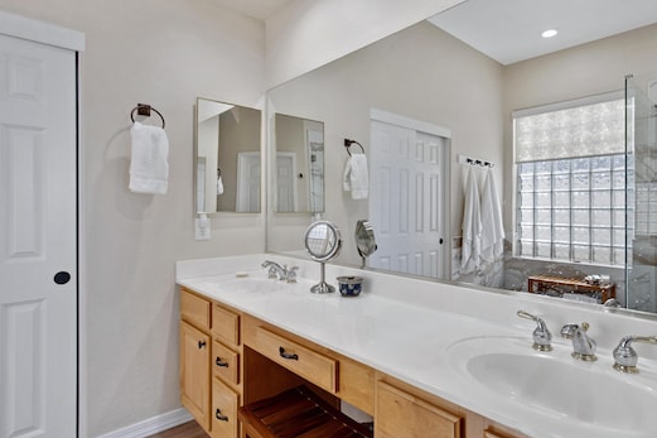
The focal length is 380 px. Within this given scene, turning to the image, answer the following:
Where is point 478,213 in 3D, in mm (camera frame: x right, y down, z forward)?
(590, -21, 1450)

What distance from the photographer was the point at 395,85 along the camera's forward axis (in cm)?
177

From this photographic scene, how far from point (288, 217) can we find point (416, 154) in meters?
1.03

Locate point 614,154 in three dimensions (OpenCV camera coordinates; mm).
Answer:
(850, -191, 1063)

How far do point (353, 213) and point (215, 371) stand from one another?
1.02m

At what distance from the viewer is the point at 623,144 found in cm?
105

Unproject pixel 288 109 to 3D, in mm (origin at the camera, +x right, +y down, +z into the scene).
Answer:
(-248, -694, 2409)

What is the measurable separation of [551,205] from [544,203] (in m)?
0.02

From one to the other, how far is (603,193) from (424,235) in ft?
2.38

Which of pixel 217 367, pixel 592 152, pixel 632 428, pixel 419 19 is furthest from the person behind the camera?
pixel 217 367

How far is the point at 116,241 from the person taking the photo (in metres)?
2.06

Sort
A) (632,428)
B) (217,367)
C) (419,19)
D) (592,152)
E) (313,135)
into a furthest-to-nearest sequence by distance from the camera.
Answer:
(313,135), (217,367), (419,19), (592,152), (632,428)

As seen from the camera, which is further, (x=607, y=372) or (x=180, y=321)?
(x=180, y=321)

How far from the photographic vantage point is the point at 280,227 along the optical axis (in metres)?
2.51

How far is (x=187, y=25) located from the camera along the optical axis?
2.25 metres

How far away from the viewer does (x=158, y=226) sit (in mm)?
2188

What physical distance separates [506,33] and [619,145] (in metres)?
0.57

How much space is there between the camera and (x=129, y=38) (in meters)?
2.06

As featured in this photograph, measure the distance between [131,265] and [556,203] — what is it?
2034 millimetres

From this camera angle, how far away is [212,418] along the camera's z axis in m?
1.90

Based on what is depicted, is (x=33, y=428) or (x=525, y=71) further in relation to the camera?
(x=33, y=428)

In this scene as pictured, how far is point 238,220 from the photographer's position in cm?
250

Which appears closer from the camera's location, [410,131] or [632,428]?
[632,428]
